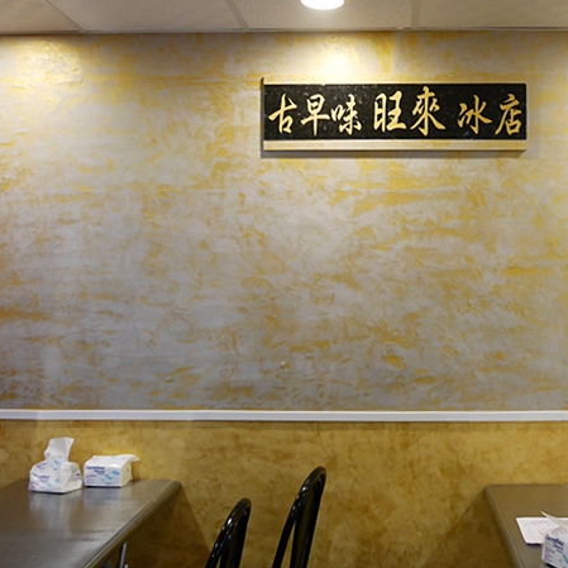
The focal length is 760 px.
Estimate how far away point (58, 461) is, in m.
2.524
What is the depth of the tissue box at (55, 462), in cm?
257.4
